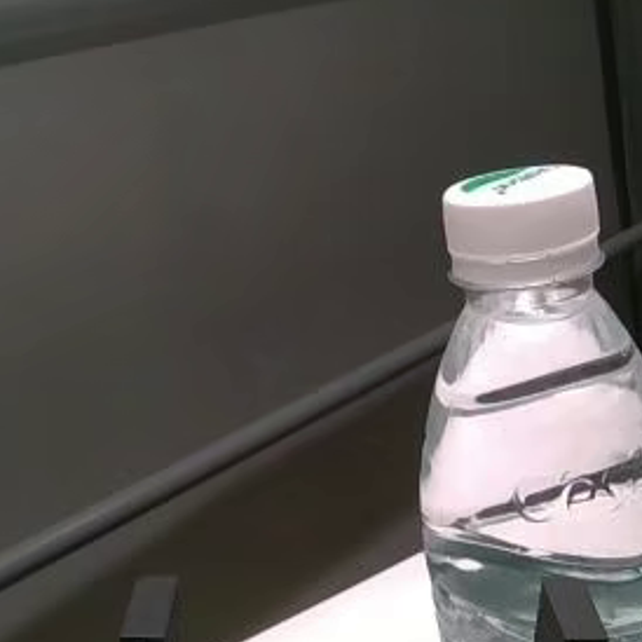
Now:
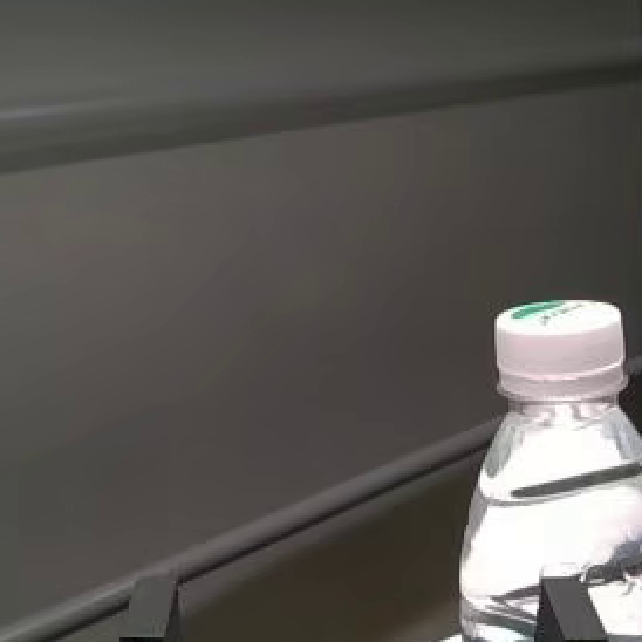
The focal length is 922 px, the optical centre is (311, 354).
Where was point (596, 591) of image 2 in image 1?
[580, 510]
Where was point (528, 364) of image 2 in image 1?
[484, 245]
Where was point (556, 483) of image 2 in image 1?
[525, 384]
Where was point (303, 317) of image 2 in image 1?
[246, 228]
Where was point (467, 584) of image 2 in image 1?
[429, 506]
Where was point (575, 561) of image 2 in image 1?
[551, 473]
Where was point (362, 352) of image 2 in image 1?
[311, 261]
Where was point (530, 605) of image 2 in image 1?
[503, 529]
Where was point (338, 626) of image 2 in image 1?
[307, 542]
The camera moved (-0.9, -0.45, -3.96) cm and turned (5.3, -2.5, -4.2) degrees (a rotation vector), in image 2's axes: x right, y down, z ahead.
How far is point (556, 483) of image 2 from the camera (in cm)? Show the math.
In image 1: (525, 384)
Lens distortion: small
With the camera's turn undone = (525, 384) rotated by (-5.3, 2.5, 4.2) degrees = (564, 488)
Parallax in x = 564 − 556 = 8 px, too small to triangulate
Estimated depth ≈ 22.5 cm
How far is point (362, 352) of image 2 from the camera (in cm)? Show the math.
In image 1: (311, 261)
Lens distortion: small
With the camera's turn undone = (311, 261) rotated by (-5.3, 2.5, 4.2) degrees = (355, 348)
Parallax in x = 355 − 362 = -7 px, too small to triangulate
Estimated depth ≈ 101.2 cm
